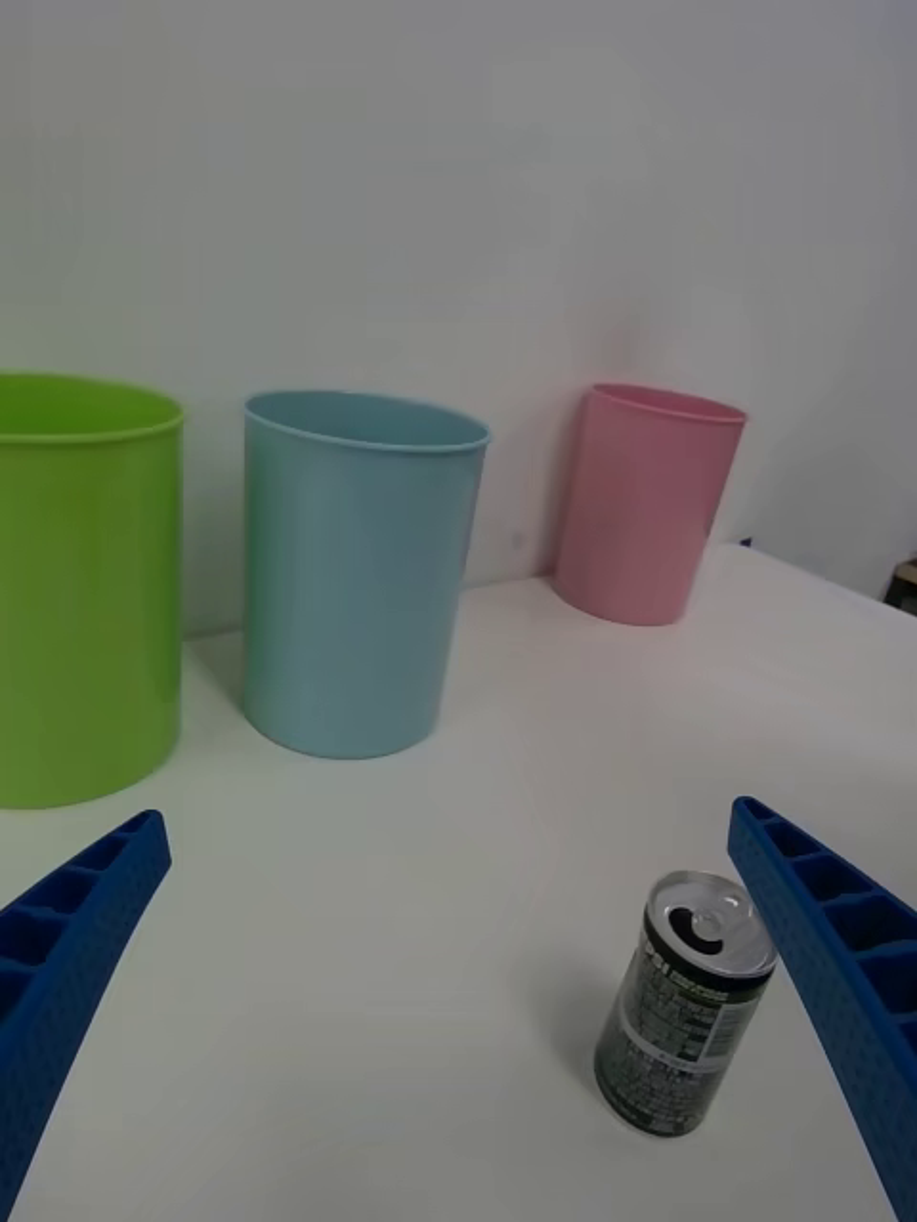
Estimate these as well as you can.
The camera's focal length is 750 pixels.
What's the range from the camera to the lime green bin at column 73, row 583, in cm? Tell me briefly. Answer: That's 38.8 cm.
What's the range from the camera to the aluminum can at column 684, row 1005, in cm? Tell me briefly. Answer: That's 28.3 cm.
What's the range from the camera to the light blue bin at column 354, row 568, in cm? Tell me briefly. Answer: That's 45.7 cm.
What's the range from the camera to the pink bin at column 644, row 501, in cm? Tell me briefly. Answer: That's 74.0 cm.
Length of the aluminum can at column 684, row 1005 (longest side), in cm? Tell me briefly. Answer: around 11.2 cm
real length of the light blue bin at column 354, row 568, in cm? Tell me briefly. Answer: 27.0 cm.
